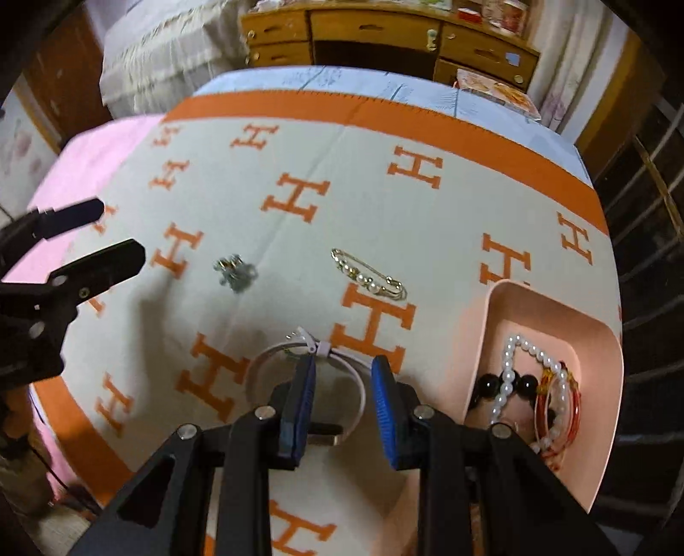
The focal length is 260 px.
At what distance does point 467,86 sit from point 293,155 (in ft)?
1.99

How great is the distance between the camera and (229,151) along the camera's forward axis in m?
0.23

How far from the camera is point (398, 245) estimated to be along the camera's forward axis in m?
0.18

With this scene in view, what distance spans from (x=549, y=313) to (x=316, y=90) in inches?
14.07

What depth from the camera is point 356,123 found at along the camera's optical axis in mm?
232

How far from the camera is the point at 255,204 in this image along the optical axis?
19.7 cm

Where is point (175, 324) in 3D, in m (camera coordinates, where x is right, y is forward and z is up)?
(-0.124, 0.164, -0.022)

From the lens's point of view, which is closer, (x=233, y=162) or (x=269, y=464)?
(x=269, y=464)

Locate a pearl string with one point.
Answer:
[509, 377]

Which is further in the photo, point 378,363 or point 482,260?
point 482,260

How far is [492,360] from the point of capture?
5.66 inches

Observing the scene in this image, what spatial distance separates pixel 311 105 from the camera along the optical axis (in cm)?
25.2

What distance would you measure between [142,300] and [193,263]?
0.06 m

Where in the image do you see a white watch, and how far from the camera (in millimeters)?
[329, 355], 150 millimeters

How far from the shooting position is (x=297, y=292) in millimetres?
168

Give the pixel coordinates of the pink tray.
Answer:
[599, 342]

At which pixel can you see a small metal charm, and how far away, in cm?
(233, 270), 16.5 cm

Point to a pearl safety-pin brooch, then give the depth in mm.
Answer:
(370, 276), 170 mm

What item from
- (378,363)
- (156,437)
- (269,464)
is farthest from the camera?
(156,437)

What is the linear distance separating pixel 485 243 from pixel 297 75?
37.1 centimetres

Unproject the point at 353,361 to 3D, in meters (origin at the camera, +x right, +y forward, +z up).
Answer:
(0.006, 0.150, -0.039)

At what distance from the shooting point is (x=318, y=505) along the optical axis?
12.0 cm
